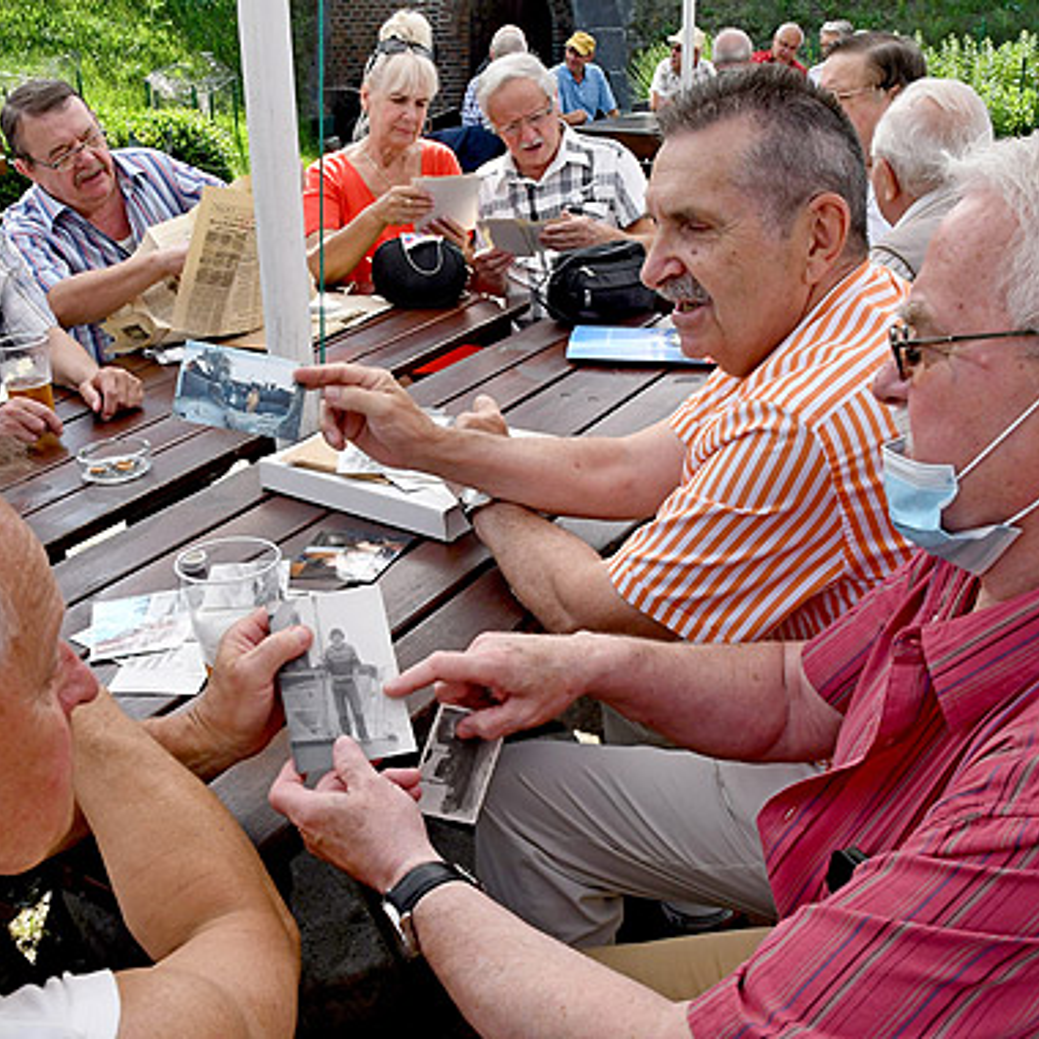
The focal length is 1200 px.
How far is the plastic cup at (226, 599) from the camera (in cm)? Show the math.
Opposite edges: (213, 537), (212, 666)
Actual size ≈ 20.1 cm
Size in pixels = √((213 − 212)² + (666 − 537)²) = 129 px
Distance from the camera = focal length × actual size ÷ size in pixels = 1200 × 20.1 ÷ 129 = 187.0 cm
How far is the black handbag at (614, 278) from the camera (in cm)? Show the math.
Opposite edges: (543, 303), (667, 304)
Actual size ≈ 40.0 cm
Size in pixels = √((667 − 543)² + (304 − 303)²) = 124 px
Distance from the camera = focal length × actual size ÷ size in pixels = 1200 × 40.0 ÷ 124 = 387.1 cm
